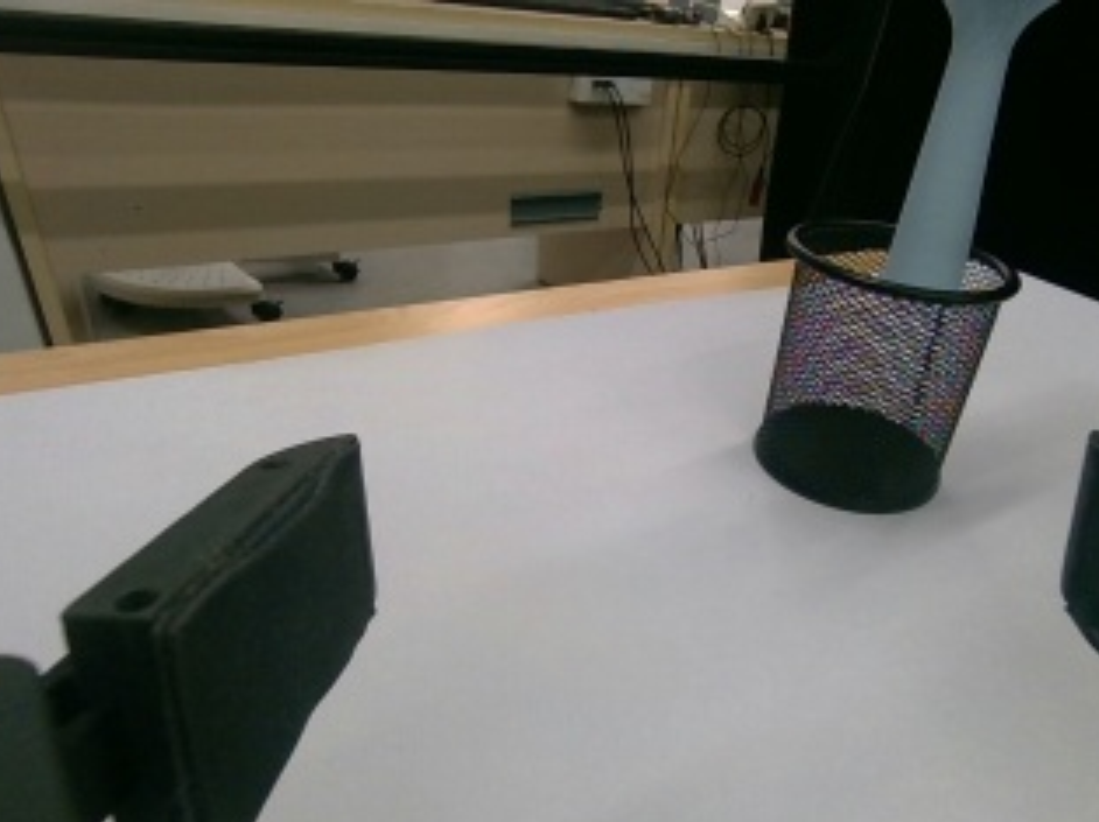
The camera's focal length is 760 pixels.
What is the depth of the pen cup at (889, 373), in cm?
29.4
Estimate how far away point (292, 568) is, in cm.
7.3
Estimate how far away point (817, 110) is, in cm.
140.3
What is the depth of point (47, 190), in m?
1.13
